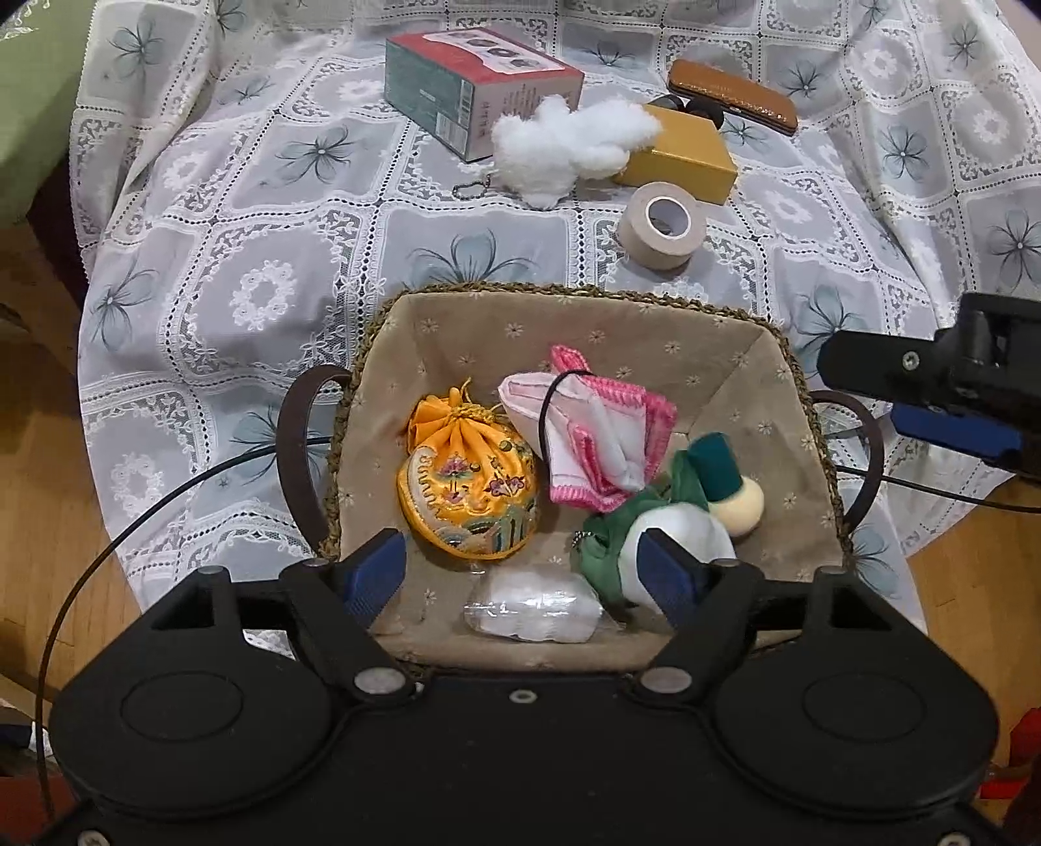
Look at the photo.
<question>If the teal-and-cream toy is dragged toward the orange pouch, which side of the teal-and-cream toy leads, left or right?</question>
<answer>Left</answer>
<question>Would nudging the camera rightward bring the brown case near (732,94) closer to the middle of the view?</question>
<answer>Yes</answer>
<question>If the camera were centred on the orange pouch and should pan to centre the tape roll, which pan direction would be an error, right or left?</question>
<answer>Left</answer>
